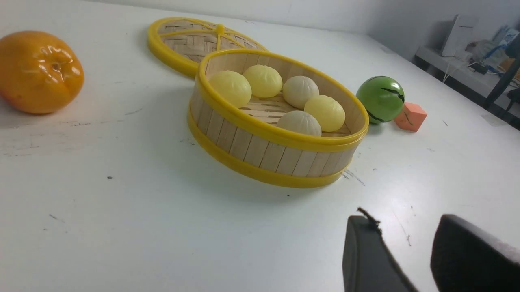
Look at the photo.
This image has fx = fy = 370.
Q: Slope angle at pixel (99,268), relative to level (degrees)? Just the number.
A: 0
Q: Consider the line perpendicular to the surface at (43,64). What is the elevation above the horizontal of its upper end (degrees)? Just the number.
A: 33
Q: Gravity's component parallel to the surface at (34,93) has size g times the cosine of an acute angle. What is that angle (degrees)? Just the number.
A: 1
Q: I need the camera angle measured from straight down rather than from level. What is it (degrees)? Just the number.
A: 58
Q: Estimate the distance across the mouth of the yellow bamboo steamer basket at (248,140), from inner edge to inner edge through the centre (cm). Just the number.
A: 20.9
